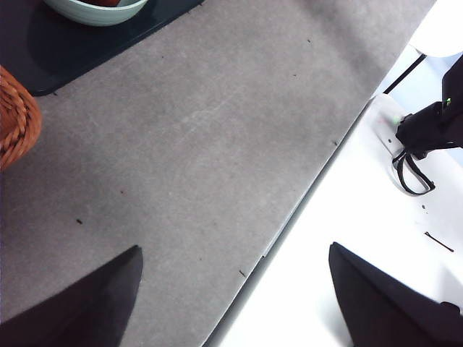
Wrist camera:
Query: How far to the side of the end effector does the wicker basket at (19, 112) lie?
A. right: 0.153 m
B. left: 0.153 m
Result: B.
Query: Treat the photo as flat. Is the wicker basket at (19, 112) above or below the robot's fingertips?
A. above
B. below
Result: A.
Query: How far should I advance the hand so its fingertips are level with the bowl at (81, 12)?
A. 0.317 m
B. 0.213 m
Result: B.
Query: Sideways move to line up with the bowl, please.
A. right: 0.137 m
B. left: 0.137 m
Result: B.
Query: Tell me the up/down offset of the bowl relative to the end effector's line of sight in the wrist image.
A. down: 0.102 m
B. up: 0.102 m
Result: B.
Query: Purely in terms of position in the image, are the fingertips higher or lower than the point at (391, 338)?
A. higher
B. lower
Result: A.
